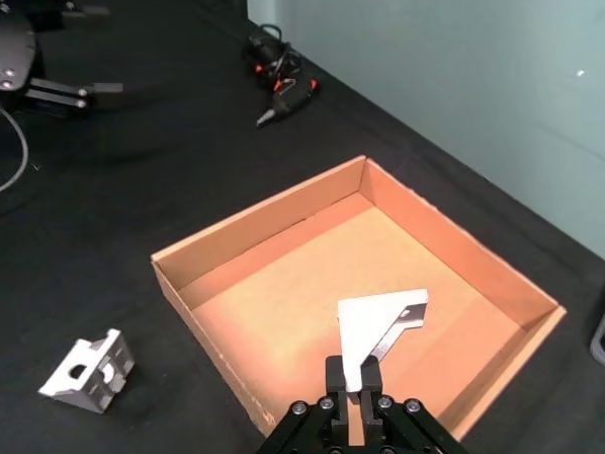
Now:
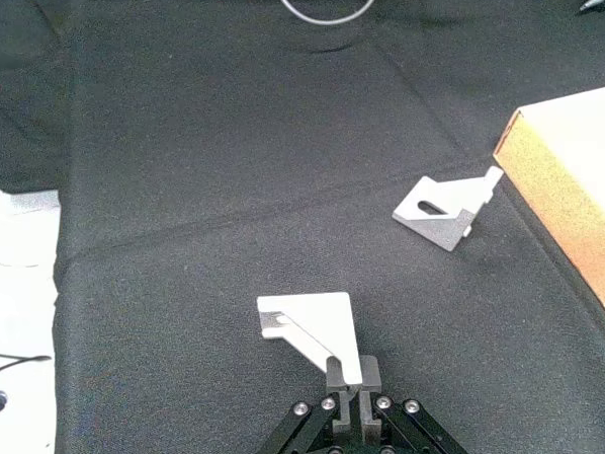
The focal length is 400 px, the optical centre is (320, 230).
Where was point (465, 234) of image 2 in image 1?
[118, 390]
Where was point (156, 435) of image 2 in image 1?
out of view
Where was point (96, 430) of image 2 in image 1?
out of view
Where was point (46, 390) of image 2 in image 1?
out of view
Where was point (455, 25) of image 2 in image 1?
[142, 160]
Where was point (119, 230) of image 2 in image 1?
out of view
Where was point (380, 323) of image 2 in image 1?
out of view
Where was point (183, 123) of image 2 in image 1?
out of view
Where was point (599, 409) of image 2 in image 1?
out of view
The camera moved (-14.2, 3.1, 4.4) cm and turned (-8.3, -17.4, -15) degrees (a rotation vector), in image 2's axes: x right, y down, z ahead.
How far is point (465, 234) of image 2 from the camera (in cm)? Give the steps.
In image 1: (118, 390)
Lens distortion: small
Corrected for the turn = (118, 390) rotated by (8.3, 17.4, 15) degrees = (235, 279)
Shift in x = 235 - 465 = -230 px
Pixels from centre = 235 - 320 = -85 px
Depth = (focal length × move right - pixels from centre × move ahead) / shift = (400 × (-14.2) - (-85) × 4.4) / (-230) = (-5680 - (-374)) / (-230) = -5306 / (-230) = 23.1 cm
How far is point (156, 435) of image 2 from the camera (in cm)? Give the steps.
In image 1: out of view, so can't triangulate
Estimated depth ≈ 17.2 cm
